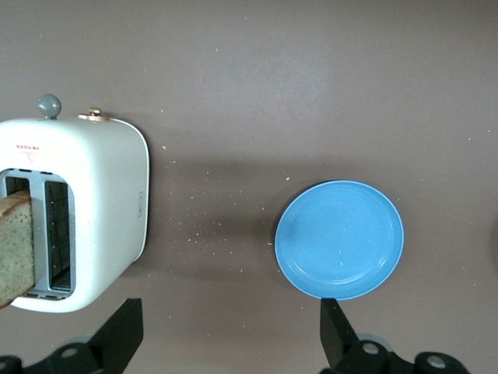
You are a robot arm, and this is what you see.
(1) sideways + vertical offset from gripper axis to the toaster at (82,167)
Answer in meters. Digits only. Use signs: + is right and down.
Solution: [-0.17, -0.07]
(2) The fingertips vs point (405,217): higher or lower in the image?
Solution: Lower.
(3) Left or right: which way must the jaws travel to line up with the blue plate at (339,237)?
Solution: right
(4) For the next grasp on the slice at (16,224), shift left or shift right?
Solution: left
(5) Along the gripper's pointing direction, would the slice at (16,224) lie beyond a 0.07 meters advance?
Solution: Yes.
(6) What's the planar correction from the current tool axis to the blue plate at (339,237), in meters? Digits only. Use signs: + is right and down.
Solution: [0.15, 0.04]
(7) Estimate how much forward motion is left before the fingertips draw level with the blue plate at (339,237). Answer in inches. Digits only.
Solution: 12
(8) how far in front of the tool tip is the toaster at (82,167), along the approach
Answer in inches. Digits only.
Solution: 6
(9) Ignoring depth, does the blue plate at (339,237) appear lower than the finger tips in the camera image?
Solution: No.
